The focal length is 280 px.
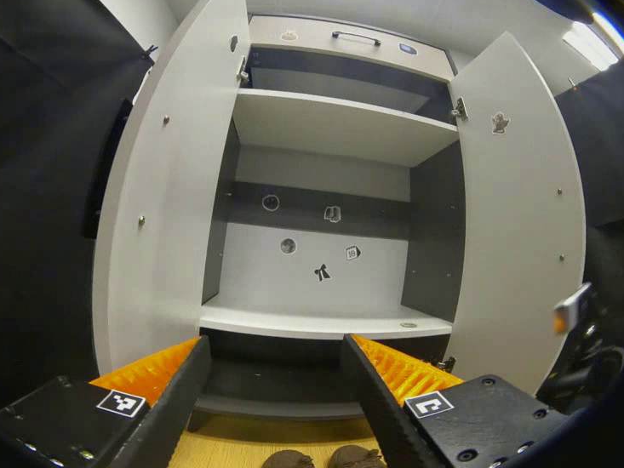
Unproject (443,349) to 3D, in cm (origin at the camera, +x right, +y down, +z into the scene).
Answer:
(28.4, 28.0, 48.5)

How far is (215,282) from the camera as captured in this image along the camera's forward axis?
622 millimetres

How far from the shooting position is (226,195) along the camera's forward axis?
0.612 meters

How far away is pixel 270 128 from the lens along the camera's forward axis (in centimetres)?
59.4

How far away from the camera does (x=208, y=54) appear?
233mm

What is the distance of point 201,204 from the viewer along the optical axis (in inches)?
13.57

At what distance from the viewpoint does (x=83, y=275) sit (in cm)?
70.5

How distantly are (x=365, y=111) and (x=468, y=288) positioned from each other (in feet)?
1.437

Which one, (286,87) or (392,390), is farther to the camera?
(286,87)

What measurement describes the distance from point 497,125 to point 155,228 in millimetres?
536

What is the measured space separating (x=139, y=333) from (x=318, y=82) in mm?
685

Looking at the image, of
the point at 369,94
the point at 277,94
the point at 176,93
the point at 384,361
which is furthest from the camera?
the point at 369,94

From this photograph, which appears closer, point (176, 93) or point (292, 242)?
point (176, 93)

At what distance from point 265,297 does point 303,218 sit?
261 millimetres

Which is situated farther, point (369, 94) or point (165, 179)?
point (369, 94)

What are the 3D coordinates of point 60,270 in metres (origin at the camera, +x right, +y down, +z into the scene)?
(-0.795, 0.151, 0.582)

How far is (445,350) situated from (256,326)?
1.286 ft

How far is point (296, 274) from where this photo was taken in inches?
28.12

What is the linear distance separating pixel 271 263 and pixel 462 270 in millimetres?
464

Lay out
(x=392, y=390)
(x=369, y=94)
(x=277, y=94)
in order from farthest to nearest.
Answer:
(x=369, y=94)
(x=277, y=94)
(x=392, y=390)

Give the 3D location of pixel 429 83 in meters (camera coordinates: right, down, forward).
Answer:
(0.296, -0.402, 0.519)

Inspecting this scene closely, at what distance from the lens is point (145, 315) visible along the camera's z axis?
0.633ft

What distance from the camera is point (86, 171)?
0.684 m
